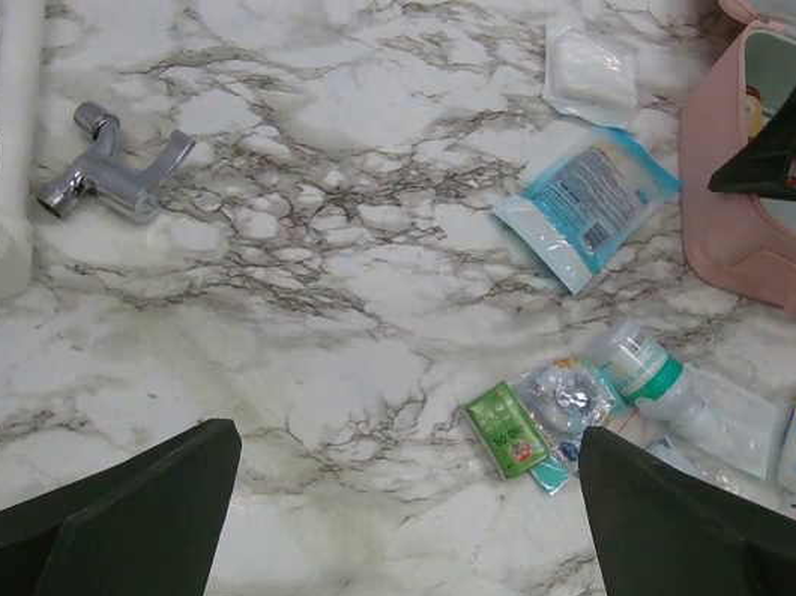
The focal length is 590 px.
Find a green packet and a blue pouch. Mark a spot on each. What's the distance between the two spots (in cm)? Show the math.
Green packet: at (499, 416), depth ≈ 39.5 cm
Blue pouch: at (606, 186), depth ≈ 49.6 cm
Difference across the image ≈ 21.2 cm
Depth difference = 49.6 - 39.5 = 10.1 cm
Distance = sqrt(difference across the image^2 + depth difference^2) = sqrt(21.2^2 + 10.1^2) = 23.5 cm
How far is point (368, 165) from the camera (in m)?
0.46
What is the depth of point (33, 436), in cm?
33.9
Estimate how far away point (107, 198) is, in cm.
38.0
